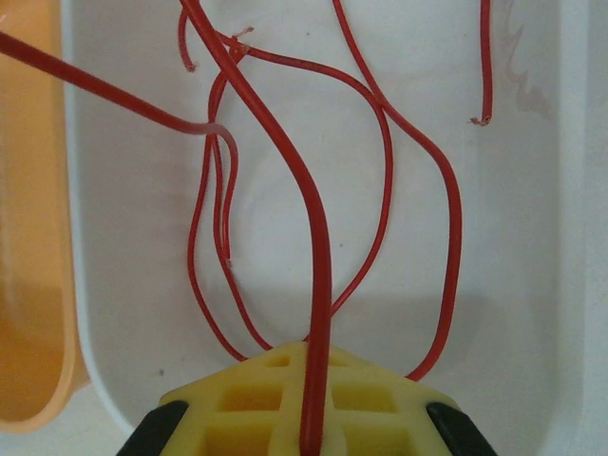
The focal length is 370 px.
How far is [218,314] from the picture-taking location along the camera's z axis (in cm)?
19.2

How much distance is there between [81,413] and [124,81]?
0.215m

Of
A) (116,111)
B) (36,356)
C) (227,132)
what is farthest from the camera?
(36,356)

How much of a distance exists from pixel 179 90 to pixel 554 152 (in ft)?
0.534

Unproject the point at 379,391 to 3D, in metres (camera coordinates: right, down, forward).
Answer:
(0.015, 0.031, 0.071)

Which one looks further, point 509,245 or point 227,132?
point 227,132

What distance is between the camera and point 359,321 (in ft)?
0.552

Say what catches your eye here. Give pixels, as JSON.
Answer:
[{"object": "red strand", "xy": [318, 266]}]

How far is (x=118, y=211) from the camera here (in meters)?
0.156

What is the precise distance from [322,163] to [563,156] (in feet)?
0.330

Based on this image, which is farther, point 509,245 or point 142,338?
point 142,338

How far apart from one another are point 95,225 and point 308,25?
0.126m

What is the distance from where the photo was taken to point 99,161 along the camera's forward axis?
14.8 centimetres

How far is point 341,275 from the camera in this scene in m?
0.170

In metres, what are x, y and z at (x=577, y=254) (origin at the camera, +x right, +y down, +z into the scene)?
(0.063, 0.006, 0.084)

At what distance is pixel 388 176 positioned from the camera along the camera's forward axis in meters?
0.159

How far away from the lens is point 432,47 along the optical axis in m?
0.149

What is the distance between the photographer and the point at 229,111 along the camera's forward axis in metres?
0.185
